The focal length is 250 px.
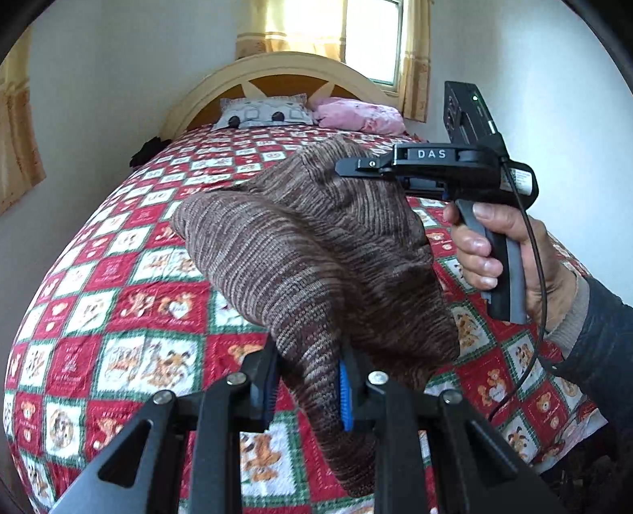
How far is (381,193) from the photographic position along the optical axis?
0.202 m

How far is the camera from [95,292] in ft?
0.881

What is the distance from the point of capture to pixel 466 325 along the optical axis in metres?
0.283

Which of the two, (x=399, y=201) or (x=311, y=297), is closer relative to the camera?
(x=311, y=297)

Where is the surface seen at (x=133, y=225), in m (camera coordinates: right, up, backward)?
(-0.387, 0.072, -0.418)

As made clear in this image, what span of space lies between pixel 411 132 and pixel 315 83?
93.7 centimetres

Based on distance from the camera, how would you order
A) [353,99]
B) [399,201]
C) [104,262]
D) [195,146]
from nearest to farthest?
1. [399,201]
2. [104,262]
3. [195,146]
4. [353,99]

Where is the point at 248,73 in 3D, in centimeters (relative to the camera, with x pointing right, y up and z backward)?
(-43.7, 125.0, -128.5)

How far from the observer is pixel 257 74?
1306 mm

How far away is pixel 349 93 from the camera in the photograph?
1.505 m

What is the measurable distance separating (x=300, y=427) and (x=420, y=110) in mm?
2155

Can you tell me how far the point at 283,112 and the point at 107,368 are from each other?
148.7cm

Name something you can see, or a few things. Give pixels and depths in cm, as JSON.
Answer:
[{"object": "quilted bed", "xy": [125, 275], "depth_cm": 30.5}]

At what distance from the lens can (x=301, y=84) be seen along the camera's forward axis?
4.632 feet

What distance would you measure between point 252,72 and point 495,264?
1.778 m

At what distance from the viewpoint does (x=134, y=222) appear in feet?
1.398

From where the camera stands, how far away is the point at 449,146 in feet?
0.454

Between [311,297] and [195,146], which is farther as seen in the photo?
[195,146]
